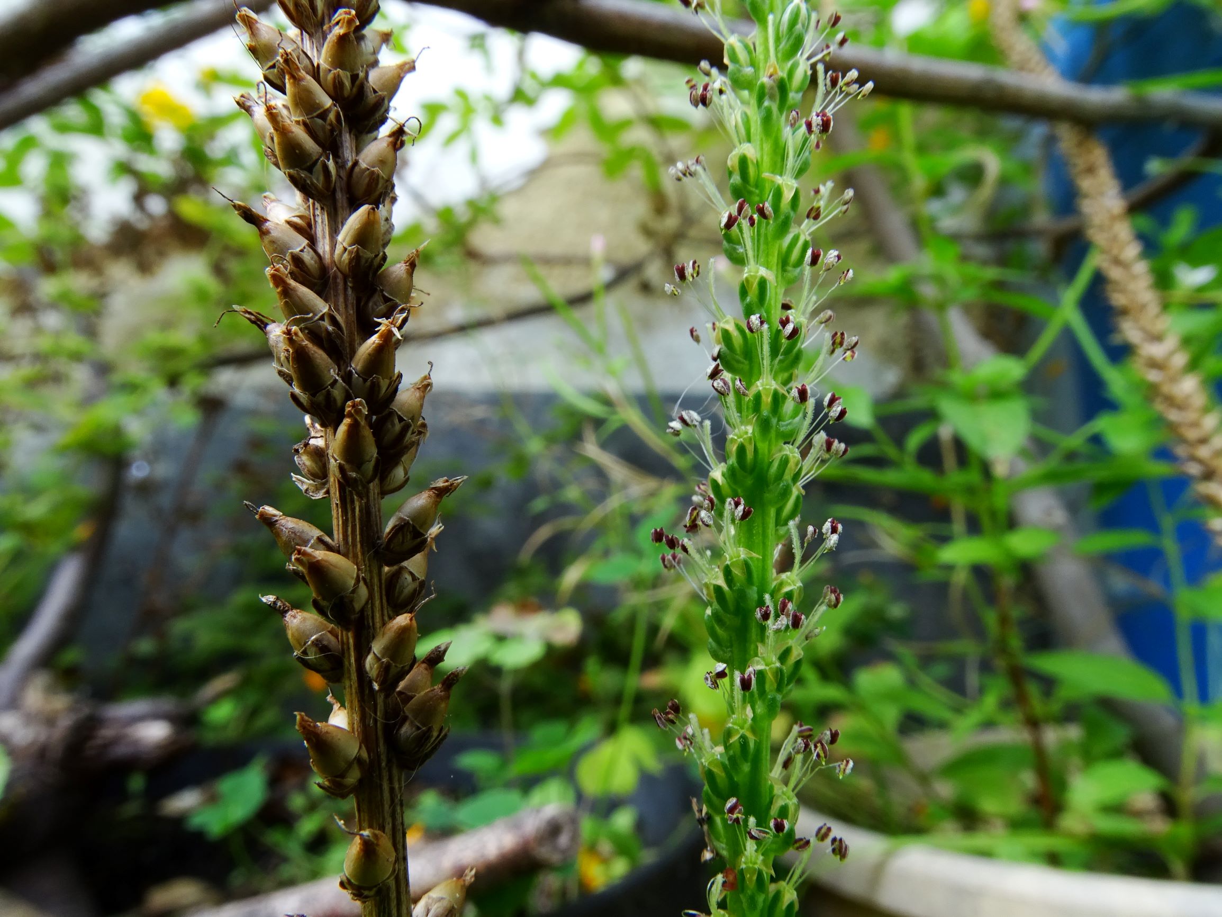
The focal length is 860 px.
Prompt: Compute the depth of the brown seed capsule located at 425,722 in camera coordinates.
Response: 0.039m

